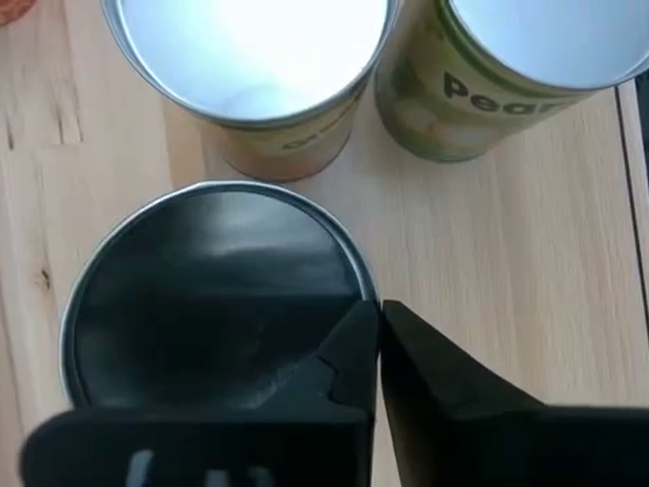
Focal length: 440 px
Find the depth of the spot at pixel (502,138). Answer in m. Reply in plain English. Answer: Seen from the camera, the spot at pixel (502,138) lies at a depth of 0.160 metres.
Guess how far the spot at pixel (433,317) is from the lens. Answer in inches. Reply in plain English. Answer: In camera coordinates, the spot at pixel (433,317) has a depth of 7.9 inches.
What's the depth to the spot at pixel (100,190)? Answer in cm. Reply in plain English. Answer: Along the camera's viewing axis, the spot at pixel (100,190) is 23.8 centimetres out.
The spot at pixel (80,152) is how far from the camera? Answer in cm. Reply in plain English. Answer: The spot at pixel (80,152) has a depth from the camera of 23.8 centimetres.
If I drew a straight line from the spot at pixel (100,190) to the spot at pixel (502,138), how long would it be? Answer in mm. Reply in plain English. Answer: The distance of the spot at pixel (100,190) from the spot at pixel (502,138) is about 203 millimetres.
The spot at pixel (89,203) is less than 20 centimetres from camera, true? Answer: no
